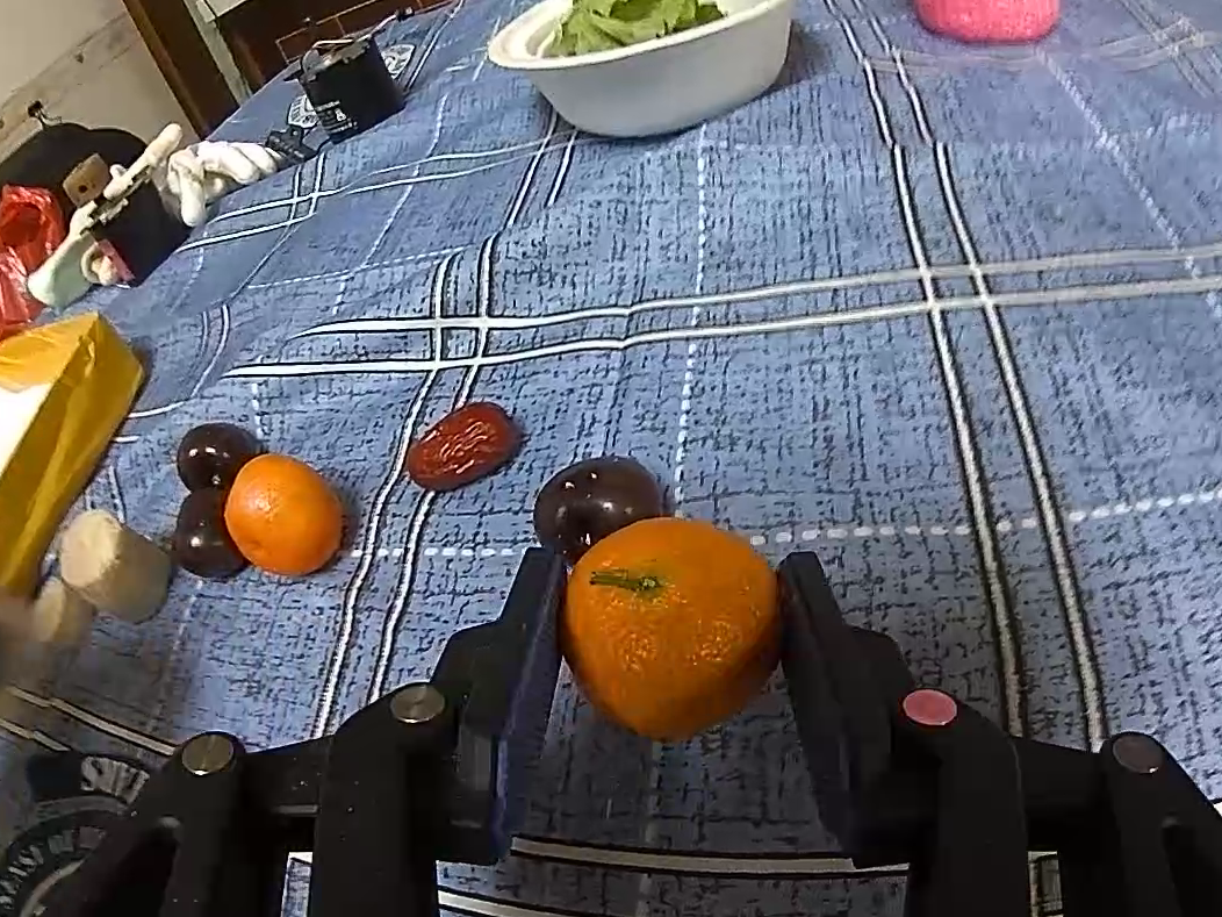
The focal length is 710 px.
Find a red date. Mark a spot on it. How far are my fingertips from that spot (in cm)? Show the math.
Where the fingertips would meet: pixel (669, 581), depth ≈ 12.9 cm
Red date: pixel (464, 445), depth ≈ 18.0 cm
Ahead = object depth - fingertip depth = 18.0 - 12.9 = 5.1 cm
Right of the fingertips ≈ -5.3 cm
Down from the fingertips ≈ -2.1 cm
Distance = sqrt(ahead^2 + right^2 + down^2) = sqrt(5.1^2 + (-5.3)^2 + (-2.1)^2) = 7.6 cm
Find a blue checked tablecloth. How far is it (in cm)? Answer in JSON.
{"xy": [1140, 395], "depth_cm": 14.8}
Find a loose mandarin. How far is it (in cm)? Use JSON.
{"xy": [281, 515], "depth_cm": 16.3}
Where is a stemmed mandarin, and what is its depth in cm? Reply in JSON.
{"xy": [668, 628], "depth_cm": 9.7}
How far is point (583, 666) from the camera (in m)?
0.102
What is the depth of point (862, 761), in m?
0.069
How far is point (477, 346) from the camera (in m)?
0.227
